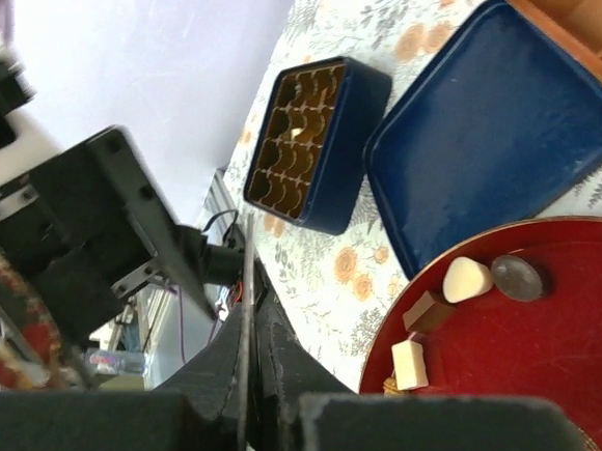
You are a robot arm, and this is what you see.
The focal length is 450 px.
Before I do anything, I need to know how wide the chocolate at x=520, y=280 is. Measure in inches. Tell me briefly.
That'd be about 1.0 in.
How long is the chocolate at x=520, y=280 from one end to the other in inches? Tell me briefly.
1.4 in end to end.
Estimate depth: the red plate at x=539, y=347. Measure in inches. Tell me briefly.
I'd say 11.0 in.
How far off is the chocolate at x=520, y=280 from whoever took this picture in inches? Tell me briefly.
The depth is 11.1 in.
